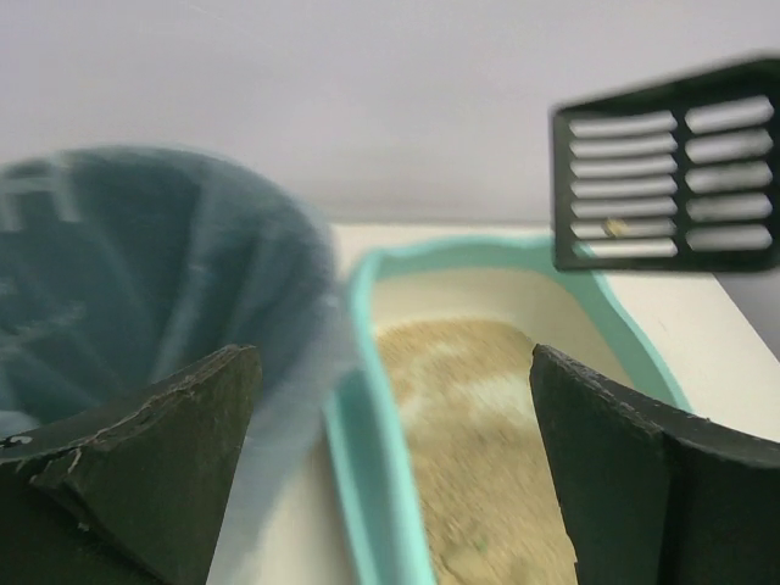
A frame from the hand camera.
Q: How far to the left or right of where the gripper is pointing is the black slotted scoop?
A: Compared with the fingertips, the black slotted scoop sits off to the side by 146 millimetres to the right.
Q: how far forward along the gripper's pointing direction is the black slotted scoop relative to the finger tips
A: The fingertips would come level with the black slotted scoop after a forward move of 136 millimetres.
